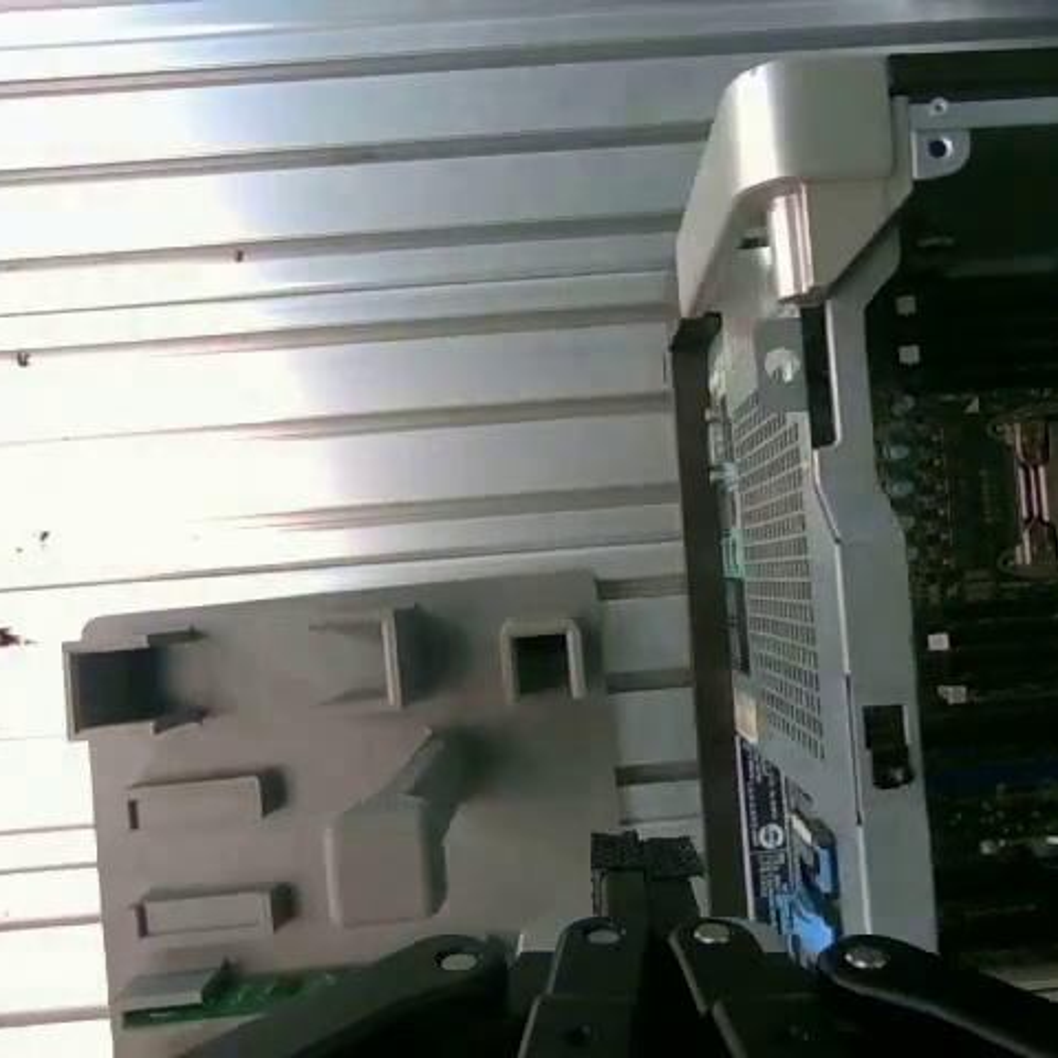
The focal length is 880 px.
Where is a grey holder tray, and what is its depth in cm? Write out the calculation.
Position in the image: (329, 730)
Edge pixels: (98, 843), (620, 772)
Size in the image = √((620 − 98)² + (843 − 772)²) = 527 px
Actual size ≈ 21.8 cm
Distance from the camera = focal length × actual size / size in the image = 880 × 21.8 / 527 = 36.4 cm
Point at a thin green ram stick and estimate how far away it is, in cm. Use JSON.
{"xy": [219, 999], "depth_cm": 34.3}
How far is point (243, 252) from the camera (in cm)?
37.7
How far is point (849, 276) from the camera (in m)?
0.225
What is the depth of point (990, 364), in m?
0.364
